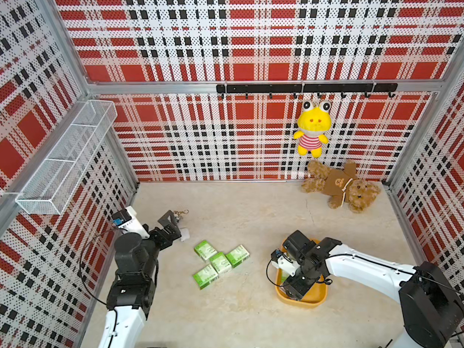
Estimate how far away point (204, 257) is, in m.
0.974
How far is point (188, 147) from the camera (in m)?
1.150
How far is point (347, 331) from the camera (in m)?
0.836
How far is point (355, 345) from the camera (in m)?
0.820
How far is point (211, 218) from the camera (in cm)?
112.7
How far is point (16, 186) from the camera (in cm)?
63.5
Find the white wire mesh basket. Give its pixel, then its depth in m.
(48, 191), 0.697 m
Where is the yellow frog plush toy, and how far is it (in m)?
(311, 137), 0.999 m
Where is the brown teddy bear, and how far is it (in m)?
(343, 187), 1.112 m
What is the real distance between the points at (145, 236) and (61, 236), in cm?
33.2
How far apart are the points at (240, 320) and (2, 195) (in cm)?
69.7
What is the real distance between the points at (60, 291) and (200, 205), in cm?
55.9
